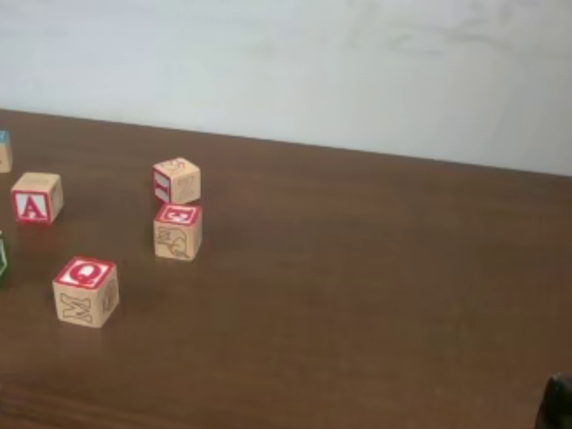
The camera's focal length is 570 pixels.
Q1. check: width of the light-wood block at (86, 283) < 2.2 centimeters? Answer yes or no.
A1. no

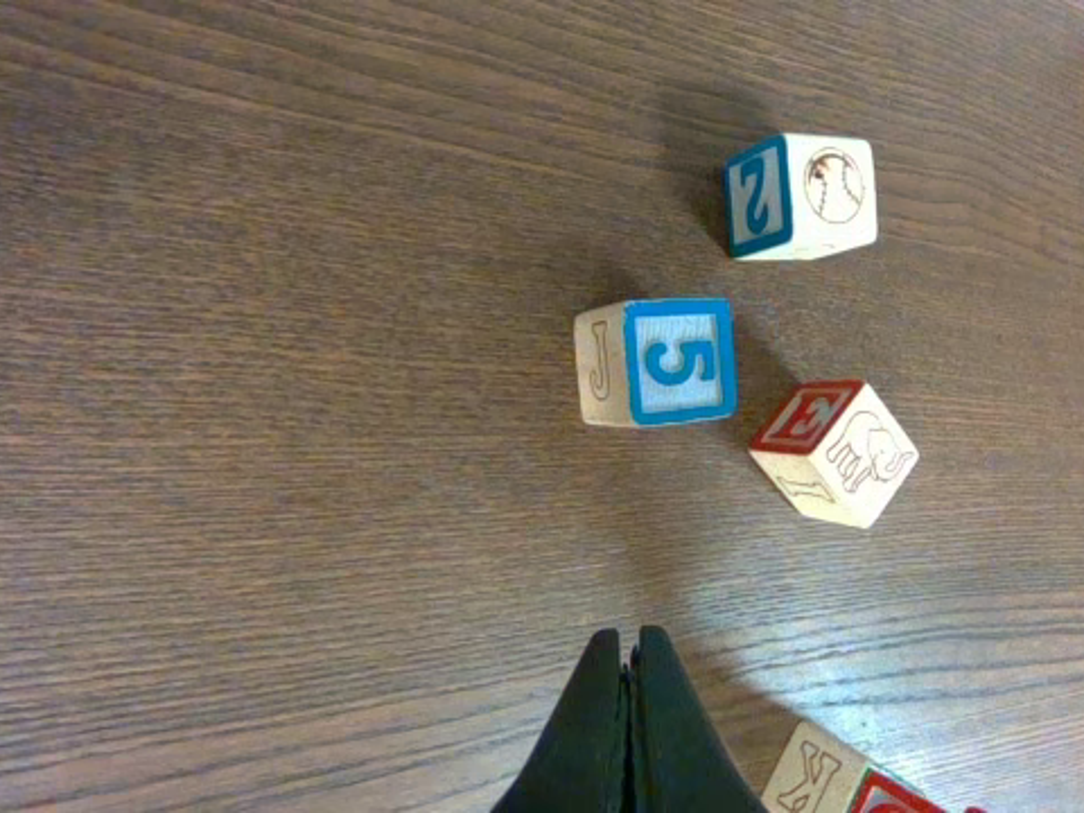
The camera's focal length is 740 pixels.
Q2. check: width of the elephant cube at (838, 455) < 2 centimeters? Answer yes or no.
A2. no

